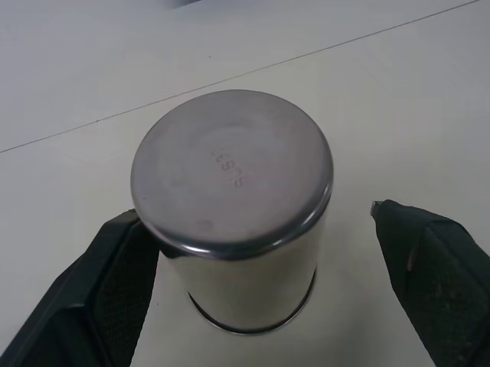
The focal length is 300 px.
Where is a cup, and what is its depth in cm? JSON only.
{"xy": [233, 207], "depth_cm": 6.4}
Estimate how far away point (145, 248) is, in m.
0.075
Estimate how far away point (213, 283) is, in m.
0.075
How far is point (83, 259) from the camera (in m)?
0.063
